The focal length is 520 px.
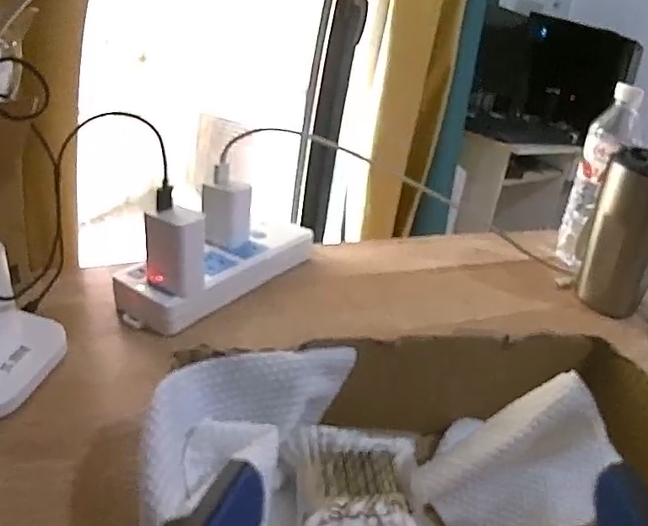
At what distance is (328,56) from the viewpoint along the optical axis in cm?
122.1

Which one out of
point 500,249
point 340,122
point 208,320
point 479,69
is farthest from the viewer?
point 479,69

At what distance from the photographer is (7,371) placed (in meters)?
0.289

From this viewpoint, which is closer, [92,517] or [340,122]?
[92,517]

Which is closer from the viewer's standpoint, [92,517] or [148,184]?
[92,517]

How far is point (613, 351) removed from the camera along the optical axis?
0.282 m

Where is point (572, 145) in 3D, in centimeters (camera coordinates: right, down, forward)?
(77.3, -40.0, 149.4)

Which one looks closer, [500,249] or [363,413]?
[363,413]

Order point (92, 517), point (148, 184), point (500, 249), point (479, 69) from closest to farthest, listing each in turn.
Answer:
point (92, 517), point (500, 249), point (479, 69), point (148, 184)

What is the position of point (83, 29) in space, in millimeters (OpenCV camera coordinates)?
(-245, -233, 436)

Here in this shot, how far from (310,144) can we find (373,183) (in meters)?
0.290

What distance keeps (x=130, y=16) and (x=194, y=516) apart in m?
1.869

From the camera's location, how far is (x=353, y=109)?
1298 millimetres

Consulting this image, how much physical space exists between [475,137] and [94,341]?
46.24 inches

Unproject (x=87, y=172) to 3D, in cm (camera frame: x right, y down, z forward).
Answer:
(-99.8, -39.9, 198.8)

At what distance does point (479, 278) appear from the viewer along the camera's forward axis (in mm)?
504

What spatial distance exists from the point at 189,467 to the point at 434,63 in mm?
1045

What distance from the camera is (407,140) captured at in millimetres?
1067

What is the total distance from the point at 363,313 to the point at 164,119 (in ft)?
5.593

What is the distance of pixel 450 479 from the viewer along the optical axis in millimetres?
228

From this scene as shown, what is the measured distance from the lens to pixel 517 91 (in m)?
1.768

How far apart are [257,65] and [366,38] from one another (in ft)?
1.977

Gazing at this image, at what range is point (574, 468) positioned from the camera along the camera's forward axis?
228 mm
